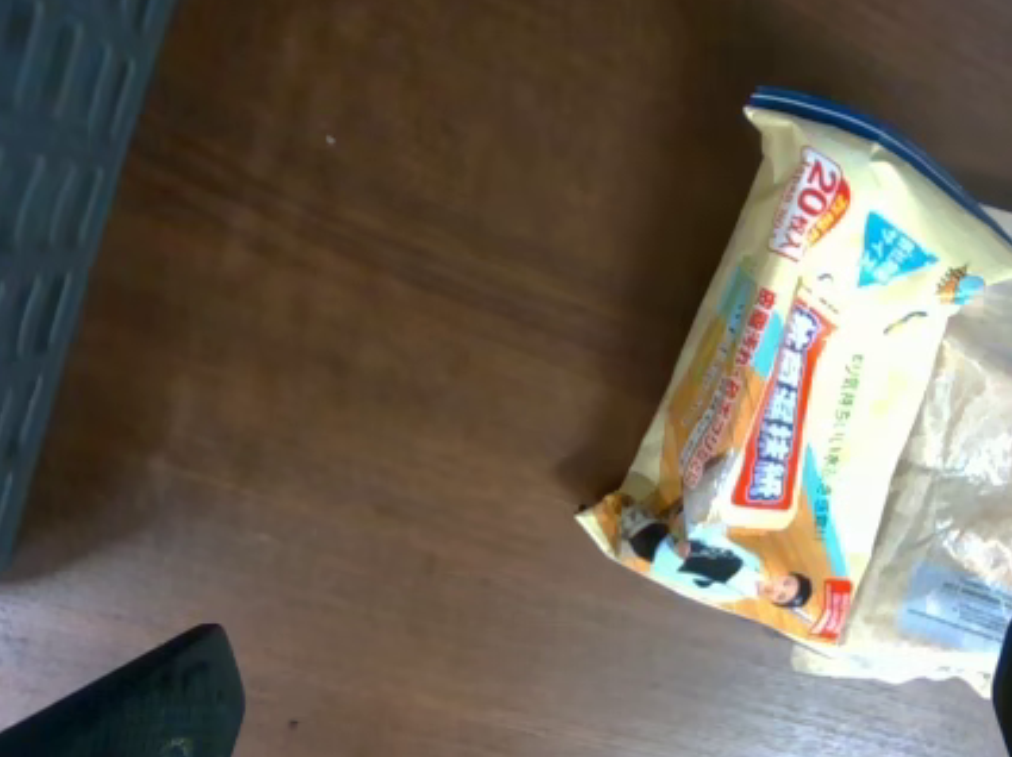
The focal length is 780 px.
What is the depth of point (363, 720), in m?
0.343
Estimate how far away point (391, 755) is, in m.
0.348
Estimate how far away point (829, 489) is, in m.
0.338
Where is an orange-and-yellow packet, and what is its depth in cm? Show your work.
Pixel: (741, 517)
Edge pixels: (717, 606), (908, 143)
Apparent span = √((908 - 717)² + (606 - 143)²) = 501 px
True span ≈ 19.3 cm
Depth = focal length · true span / apparent span = 780 · 19.3 / 501 = 30.0 cm
